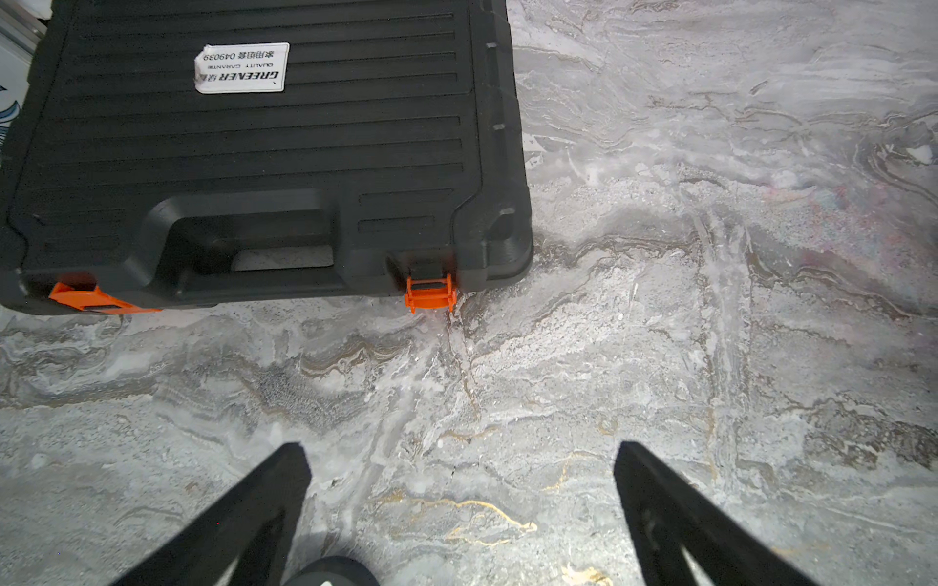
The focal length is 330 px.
Along its longest axis, the white label located at <232, 68> measures 66 millimetres.
A straight line from the white label located at <232, 68> to the large black tool case located at <366, 167> would be 129 millimetres long.
